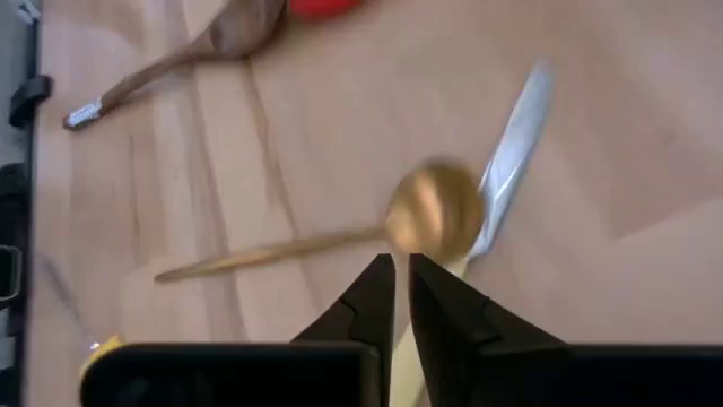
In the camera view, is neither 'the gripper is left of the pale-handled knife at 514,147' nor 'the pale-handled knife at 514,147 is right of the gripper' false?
yes
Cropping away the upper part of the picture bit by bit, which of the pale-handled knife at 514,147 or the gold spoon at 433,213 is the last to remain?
the gold spoon
